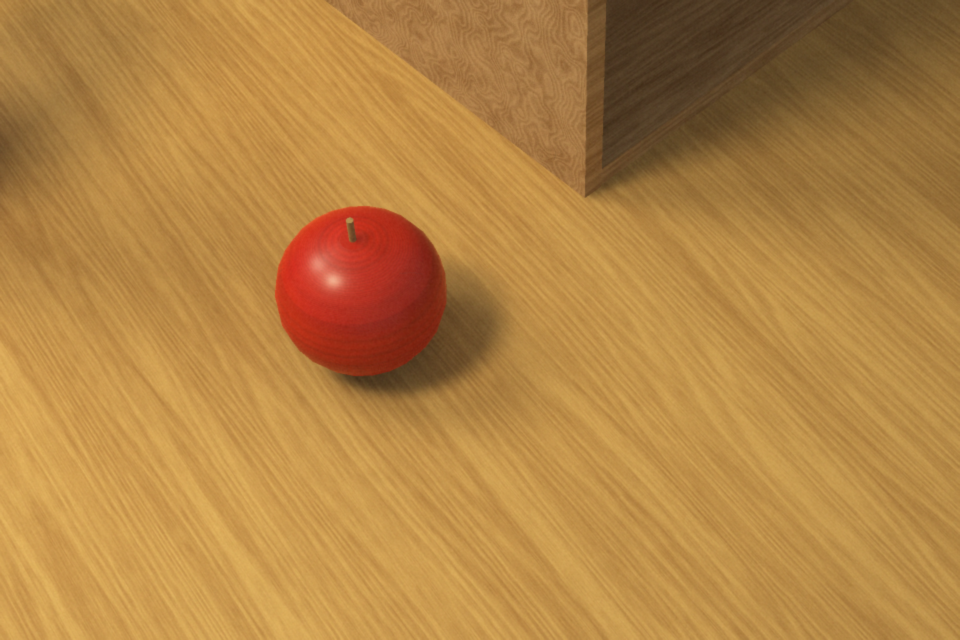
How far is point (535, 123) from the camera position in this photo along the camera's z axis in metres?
0.621

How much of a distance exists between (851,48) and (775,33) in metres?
0.034

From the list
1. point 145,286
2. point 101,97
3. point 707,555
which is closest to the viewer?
point 707,555

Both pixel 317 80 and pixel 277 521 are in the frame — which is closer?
pixel 277 521

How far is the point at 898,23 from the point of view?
0.678m

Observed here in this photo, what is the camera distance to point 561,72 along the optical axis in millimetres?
584

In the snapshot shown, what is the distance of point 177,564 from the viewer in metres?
0.532

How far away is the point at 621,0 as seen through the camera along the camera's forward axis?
68.1 cm

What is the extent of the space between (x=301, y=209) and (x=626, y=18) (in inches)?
6.49

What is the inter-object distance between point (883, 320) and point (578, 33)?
15.4 cm

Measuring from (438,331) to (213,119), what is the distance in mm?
149

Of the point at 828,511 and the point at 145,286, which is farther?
the point at 145,286

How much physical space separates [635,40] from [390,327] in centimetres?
19.9

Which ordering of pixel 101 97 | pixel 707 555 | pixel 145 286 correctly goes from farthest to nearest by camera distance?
pixel 101 97 → pixel 145 286 → pixel 707 555

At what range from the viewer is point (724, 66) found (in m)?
0.653

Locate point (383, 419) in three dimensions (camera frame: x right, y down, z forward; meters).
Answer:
(-0.035, 0.036, 0.565)

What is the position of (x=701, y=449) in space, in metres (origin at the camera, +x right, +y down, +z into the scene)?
(0.077, 0.045, 0.551)

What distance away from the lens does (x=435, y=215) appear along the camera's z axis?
2.043ft

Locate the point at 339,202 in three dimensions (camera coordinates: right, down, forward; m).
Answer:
(-0.056, -0.047, 0.629)

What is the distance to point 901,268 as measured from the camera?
0.596 meters

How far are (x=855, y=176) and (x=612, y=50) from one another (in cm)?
11.5

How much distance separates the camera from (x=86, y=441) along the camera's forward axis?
0.564m
